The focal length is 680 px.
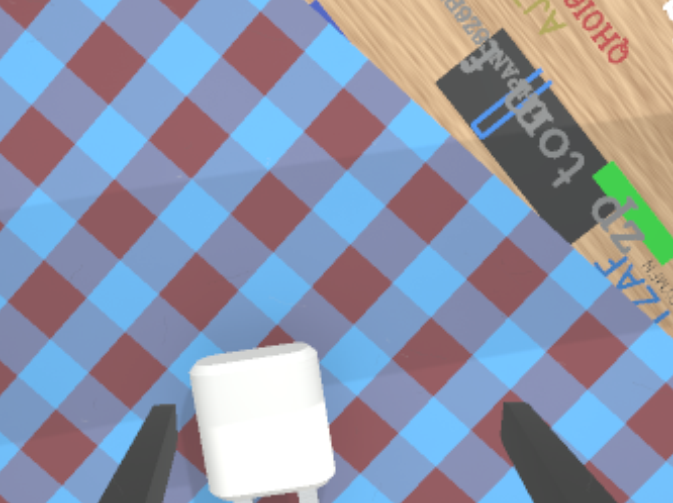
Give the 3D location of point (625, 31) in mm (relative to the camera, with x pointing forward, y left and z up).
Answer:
(236, -95, 73)

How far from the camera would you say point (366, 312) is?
0.24m

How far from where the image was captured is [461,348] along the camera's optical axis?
24.1 cm

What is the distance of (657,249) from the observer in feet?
0.80

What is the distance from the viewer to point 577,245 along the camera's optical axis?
0.791 ft

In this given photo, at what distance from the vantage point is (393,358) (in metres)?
0.24

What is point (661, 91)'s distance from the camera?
0.24 metres

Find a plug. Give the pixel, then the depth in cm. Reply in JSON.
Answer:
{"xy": [263, 429], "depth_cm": 21.8}

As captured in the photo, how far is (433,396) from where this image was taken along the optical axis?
9.53 inches

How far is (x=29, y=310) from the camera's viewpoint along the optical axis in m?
0.23

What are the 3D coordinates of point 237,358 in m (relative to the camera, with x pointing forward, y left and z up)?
(0.223, 0.033, -0.035)
